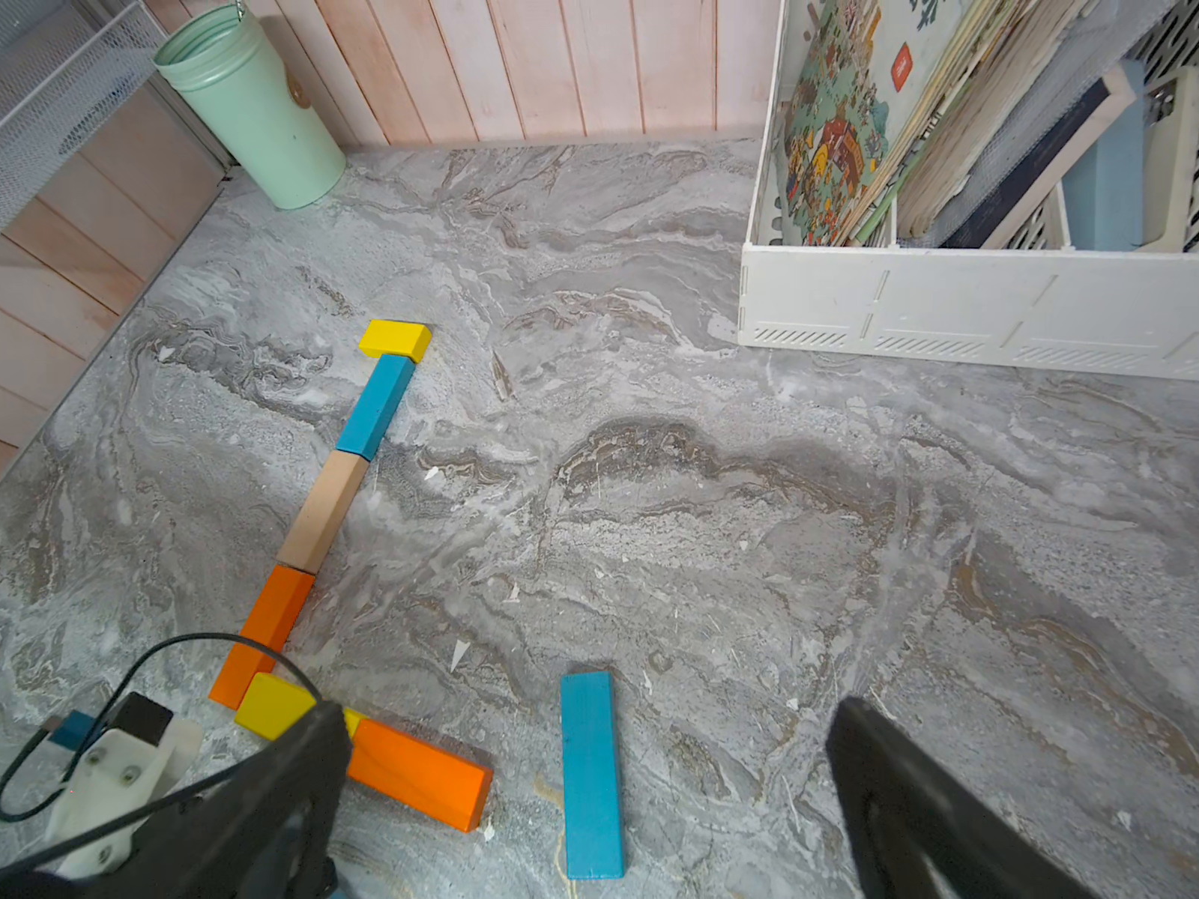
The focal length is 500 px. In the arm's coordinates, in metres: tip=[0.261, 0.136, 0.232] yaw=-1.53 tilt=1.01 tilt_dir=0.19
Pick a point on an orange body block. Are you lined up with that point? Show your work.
Orange body block: pixel (429, 778)
Where the gripper would land, going straight down: (689, 748)
Offset right in the image ~ -0.150 m
Offset up in the image ~ -0.014 m
Image right, in the arm's axes = (cos(yaw), sin(yaw)) = (cos(-1.53), sin(-1.53)) = (0.041, -0.999)
Image up, in the arm's axes = (-sin(yaw), cos(yaw)) = (0.999, 0.041)
Move = offset right * image right + offset up * image up = -0.150 * (0.041, -0.999) + (-0.014) * (0.999, 0.041) = (-0.020, 0.149) m
Goal = tip + move = (0.261, 0.136) + (-0.020, 0.149) = (0.241, 0.285) m
Distance to move = sqrt((-0.020)**2 + 0.149**2) = 0.150 m
Lined up (within 0.02 m)? 0.150 >= 0.02, so no
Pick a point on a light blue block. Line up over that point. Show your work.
Light blue block: pixel (589, 738)
Where the gripper would land, going straight down: (689, 748)
Offset right in the image ~ -0.055 m
Offset up in the image ~ 0.005 m
Image right, in the arm's axes = (cos(yaw), sin(yaw)) = (cos(-1.53), sin(-1.53)) = (0.041, -0.999)
Image up, in the arm's axes = (-sin(yaw), cos(yaw)) = (0.999, 0.041)
Move = offset right * image right + offset up * image up = -0.055 * (0.041, -0.999) + 0.005 * (0.999, 0.041) = (0.003, 0.055) m
Goal = tip + move = (0.261, 0.136) + (0.003, 0.055) = (0.264, 0.191) m
Distance to move = sqrt(0.003**2 + 0.055**2) = 0.055 m
Lined up to begin with (within 0.02 m)? 0.055 >= 0.02, so no
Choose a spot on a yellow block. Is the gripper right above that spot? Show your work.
Yellow block: pixel (394, 338)
Where the gripper would land, going straight down: (689, 748)
Offset right in the image ~ -0.238 m
Offset up in the image ~ 0.305 m
Image right, in the arm's axes = (cos(yaw), sin(yaw)) = (cos(-1.53), sin(-1.53)) = (0.041, -0.999)
Image up, in the arm's axes = (-sin(yaw), cos(yaw)) = (0.999, 0.041)
Move = offset right * image right + offset up * image up = -0.238 * (0.041, -0.999) + 0.305 * (0.999, 0.041) = (0.295, 0.250) m
Goal = tip + move = (0.261, 0.136) + (0.295, 0.250) = (0.556, 0.386) m
Distance to move = sqrt(0.295**2 + 0.250**2) = 0.387 m
Lined up (within 0.02 m)? 0.387 >= 0.02, so no
